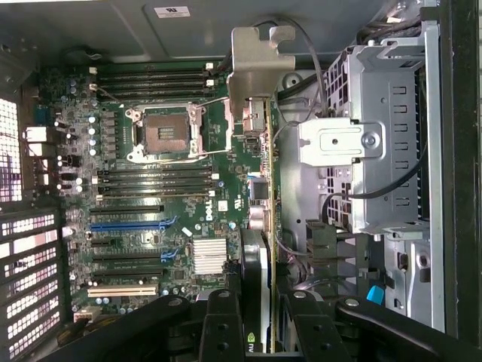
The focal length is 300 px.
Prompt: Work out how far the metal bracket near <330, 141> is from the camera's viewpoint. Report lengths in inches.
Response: 11.9 in

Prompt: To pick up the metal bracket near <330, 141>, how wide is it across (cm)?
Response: 4.8 cm

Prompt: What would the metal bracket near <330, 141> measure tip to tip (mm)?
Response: 87 mm

